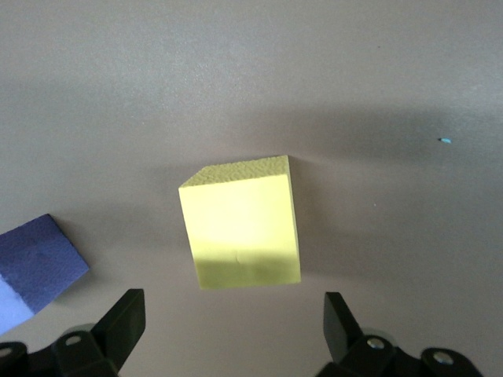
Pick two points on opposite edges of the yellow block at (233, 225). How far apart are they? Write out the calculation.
Real size ≈ 5.9 cm
Edges: (187, 231), (293, 218)
Apparent size = √((293 − 187)² + (231 − 218)²) = 107 px
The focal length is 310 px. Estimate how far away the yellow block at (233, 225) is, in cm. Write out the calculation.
Distance from the camera = focal length × real size ÷ apparent size = 310 × 5.9 ÷ 107 = 17.1 cm
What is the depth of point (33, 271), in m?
0.213
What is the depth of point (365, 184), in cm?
21.1
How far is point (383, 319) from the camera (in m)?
0.239
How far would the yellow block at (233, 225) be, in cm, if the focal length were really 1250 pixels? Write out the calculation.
Distance from the camera = focal length × real size ÷ apparent size = 1250 × 5.9 ÷ 107 = 68.9 cm
